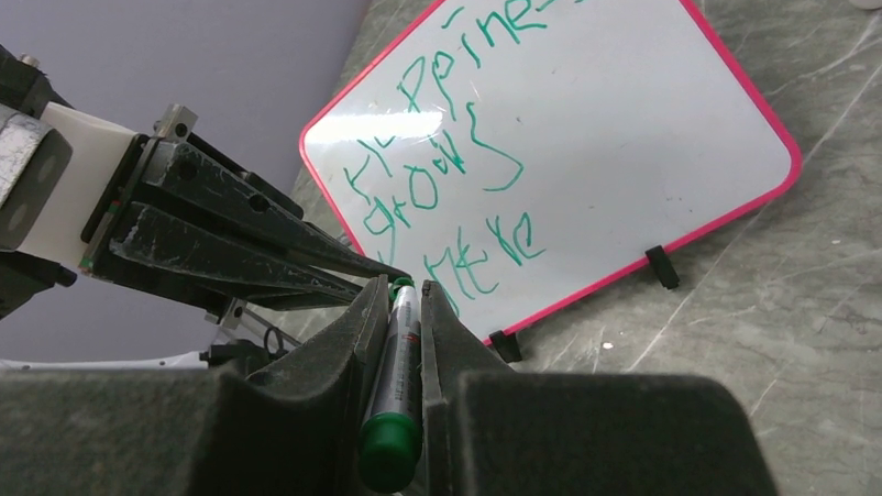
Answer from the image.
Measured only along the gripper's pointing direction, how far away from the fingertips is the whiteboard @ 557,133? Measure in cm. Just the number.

22.5

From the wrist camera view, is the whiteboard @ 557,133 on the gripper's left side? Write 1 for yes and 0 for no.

0

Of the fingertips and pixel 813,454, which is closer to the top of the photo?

the fingertips

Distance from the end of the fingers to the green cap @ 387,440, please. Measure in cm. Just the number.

7.6

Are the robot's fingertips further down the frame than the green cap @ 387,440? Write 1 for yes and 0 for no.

0

